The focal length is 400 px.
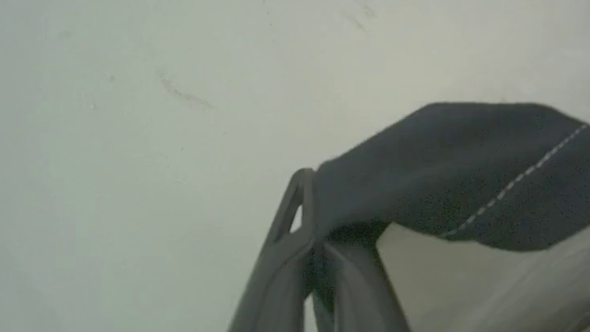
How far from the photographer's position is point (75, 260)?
0.767 feet

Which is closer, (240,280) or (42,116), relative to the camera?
(42,116)

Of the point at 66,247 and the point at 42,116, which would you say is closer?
the point at 42,116

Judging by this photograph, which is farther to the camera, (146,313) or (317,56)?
(146,313)

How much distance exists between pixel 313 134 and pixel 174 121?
7.2 cm

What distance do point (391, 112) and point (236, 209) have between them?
0.10 metres

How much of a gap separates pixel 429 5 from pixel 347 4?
0.146ft

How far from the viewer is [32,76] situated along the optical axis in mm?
183

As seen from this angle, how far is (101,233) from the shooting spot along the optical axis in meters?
0.23

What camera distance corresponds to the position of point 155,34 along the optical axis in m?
0.19

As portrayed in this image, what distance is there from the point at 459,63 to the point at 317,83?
8.4 centimetres

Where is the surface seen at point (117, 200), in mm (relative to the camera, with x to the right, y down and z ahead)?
(-93, 17, 220)

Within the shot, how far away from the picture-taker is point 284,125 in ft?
0.70

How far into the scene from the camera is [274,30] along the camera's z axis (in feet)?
0.63

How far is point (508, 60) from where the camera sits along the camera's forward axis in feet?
0.71

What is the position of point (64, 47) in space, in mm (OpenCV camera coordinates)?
(-103, -53, 180)

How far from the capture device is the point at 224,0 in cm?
18.9

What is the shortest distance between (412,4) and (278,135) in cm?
9.9

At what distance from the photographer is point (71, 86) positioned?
0.616 feet

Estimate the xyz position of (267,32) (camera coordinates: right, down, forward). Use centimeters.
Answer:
(-1.4, -6.6, 19.1)

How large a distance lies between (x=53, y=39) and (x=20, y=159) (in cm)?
6.3
